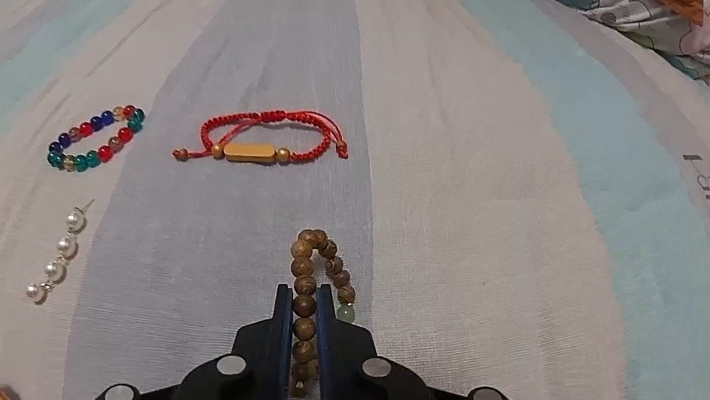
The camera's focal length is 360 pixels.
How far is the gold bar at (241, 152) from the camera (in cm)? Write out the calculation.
Physical span ≈ 2.9 cm
Edges: (223, 151), (275, 154)
Apparent span = √((275 − 223)² + (154 − 151)²) = 52 px
Depth = focal length × physical span / apparent span = 360 × 2.9 / 52 = 20.1 cm
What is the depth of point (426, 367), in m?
0.137
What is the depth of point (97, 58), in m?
0.287
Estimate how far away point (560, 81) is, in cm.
26.0
